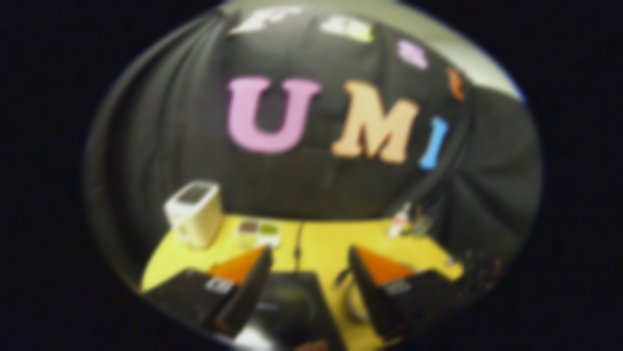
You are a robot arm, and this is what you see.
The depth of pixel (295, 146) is 49.7 cm.
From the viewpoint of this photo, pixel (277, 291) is 25.5 cm away.
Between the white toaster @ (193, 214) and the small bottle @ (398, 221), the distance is 70.2 cm.
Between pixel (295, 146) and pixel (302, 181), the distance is 14.2 cm.
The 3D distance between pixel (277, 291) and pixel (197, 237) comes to 27.9 cm.
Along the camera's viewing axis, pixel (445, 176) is 67.9 cm out.
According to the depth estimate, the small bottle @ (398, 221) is 53.3 cm from the camera.
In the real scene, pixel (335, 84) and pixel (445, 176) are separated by 84.2 cm, point to point.
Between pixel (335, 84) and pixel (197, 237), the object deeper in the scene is pixel (335, 84).
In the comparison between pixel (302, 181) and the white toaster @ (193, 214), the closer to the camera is the white toaster @ (193, 214).
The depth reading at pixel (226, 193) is 52.7 cm.
